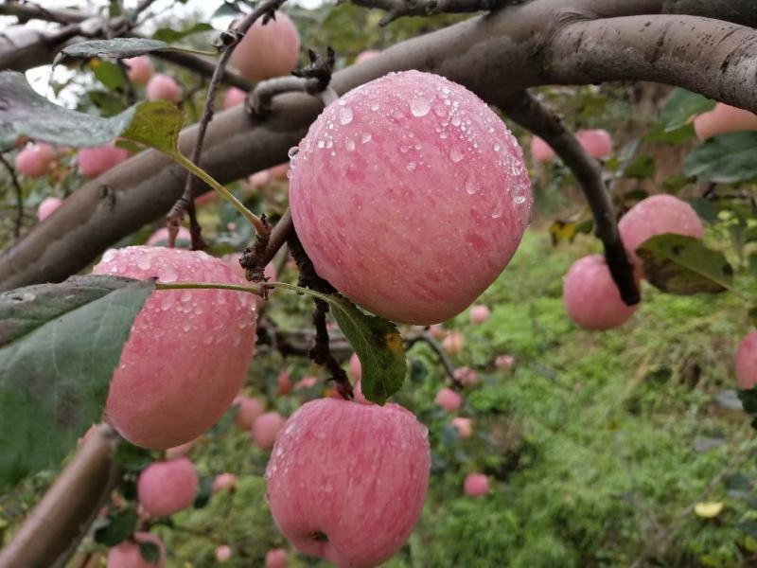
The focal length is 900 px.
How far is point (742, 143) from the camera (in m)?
0.49
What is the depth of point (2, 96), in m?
0.28
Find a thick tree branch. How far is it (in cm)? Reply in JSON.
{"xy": [586, 181], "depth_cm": 56.8}
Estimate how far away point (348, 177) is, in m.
0.31
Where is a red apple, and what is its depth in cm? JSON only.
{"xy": [413, 190], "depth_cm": 30.7}
